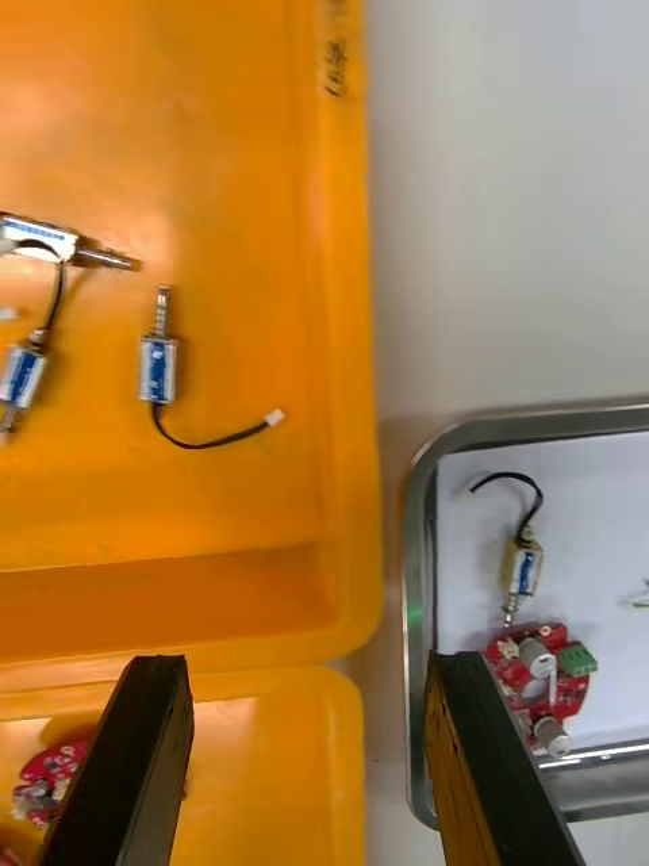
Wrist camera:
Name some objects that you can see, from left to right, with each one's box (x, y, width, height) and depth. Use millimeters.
orange plastic bin: [0, 0, 381, 866]; 231 mm
red circuit board: [14, 742, 74, 86]; 294 mm
small solenoid with wire: [139, 286, 145, 165]; 237 mm
metal tray: [402, 401, 247, 428]; 325 mm
small solenoid with wire: [469, 472, 76, 156]; 281 mm
red circuit board: [484, 622, 106, 126]; 295 mm

